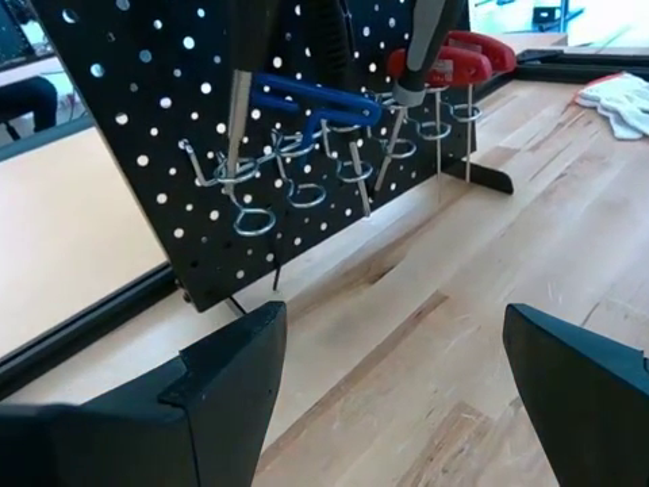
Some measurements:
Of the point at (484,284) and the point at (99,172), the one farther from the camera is the point at (99,172).
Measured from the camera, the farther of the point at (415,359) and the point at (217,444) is the point at (415,359).
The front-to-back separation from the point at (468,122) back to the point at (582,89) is 0.149 meters.
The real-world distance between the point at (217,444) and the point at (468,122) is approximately 0.355 meters.
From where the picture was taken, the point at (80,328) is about 0.348 meters away.
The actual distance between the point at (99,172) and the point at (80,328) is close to 0.420 meters.
